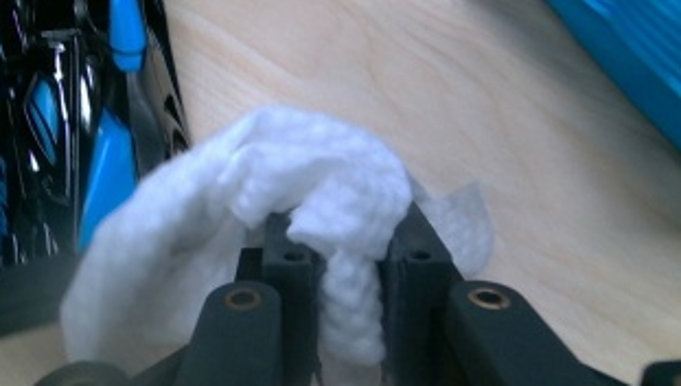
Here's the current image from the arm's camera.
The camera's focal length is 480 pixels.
1. How far would I have to move to get from the bunched white wipe near (x=270, y=205) to the spot at pixel (x=366, y=345) in a straight line (centimeters)?
2.4 cm
2. The bunched white wipe near (x=270, y=205) is how far from the camera (centimeters)?
7.0 cm
3. If you measured straight from the spot at pixel (x=226, y=163) to the spot at pixel (x=12, y=358) with a ruler, what would you get (centimeters)?
8.4 cm
4. Tell me: the spot at pixel (x=12, y=358) or the spot at pixel (x=226, y=163), which is nearer the camera?
The spot at pixel (x=226, y=163)
5. Please give distance of the spot at pixel (x=71, y=264) from the spot at pixel (x=605, y=112). Use centimeters.
13.2 cm
6. Depth of the spot at pixel (x=467, y=216) from the viewer (centimeters)?
11.0 cm
7. what is distance of the spot at pixel (x=605, y=112) to the camera
Use centimeters.
13.0 cm
